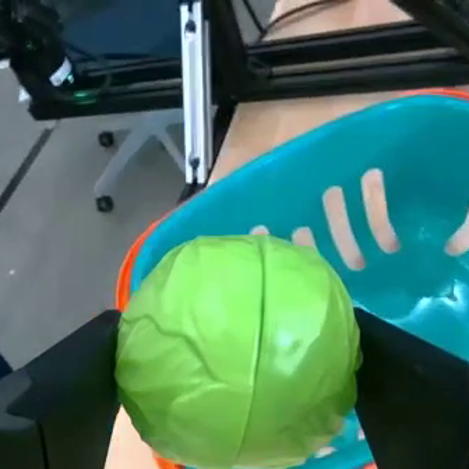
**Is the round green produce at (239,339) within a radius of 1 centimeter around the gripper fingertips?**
no

